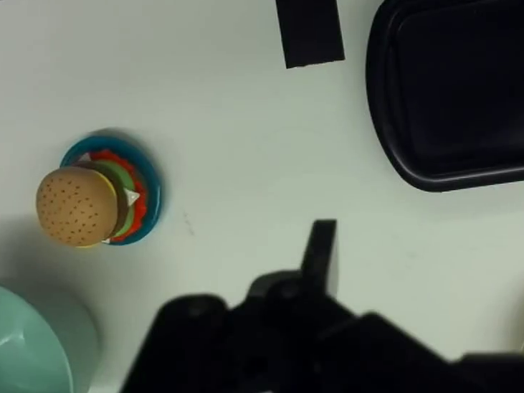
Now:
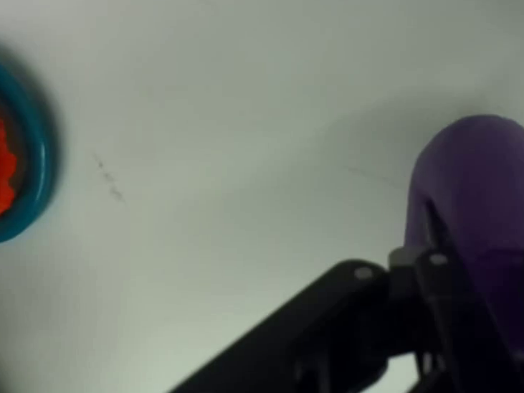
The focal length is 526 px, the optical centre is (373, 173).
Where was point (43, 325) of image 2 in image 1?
[132, 294]
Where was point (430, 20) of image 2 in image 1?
[366, 183]
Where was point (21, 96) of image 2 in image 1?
[152, 176]
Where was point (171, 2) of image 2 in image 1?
[241, 146]
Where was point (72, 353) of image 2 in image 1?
[146, 311]
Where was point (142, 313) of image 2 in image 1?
hidden
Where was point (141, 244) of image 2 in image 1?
[199, 260]
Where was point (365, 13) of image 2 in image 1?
[336, 173]
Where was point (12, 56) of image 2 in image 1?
[148, 152]
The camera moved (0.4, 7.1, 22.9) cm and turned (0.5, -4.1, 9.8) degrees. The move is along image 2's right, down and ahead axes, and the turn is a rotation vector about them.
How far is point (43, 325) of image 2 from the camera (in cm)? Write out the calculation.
In image 1: (132, 294)
Lens distortion: small
With the camera's turn undone = (132, 294) rotated by (-0.5, 4.1, -9.8) degrees = (199, 331)
Shift in x = 199 - 43 = 156 px
Pixels from centre = 199 - 373 = -174 px
Depth = (focal length * move right - pixels from centre * move ahead) / shift = (526 * 0.4 - (-174) * 22.9) / 156 = (210.4 - (-3984.6)) / 156 = 4195 / 156 = 26.9 cm
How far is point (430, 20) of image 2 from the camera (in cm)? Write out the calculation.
In image 1: (366, 183)
Lens distortion: small
With the camera's turn undone = (366, 183) rotated by (-0.5, 4.1, -9.8) degrees = (406, 185)
Shift in y = 185 - 20 = 165 px
Pixels from centre = 185 - 173 = 12 px
Depth = (focal length * move down - pixels from centre * move ahead) / shift = (526 * 7.1 - 12 * 22.9) / 165 = (3734.6 - 274.8) / 165 = 3459.8 / 165 = 21.0 cm
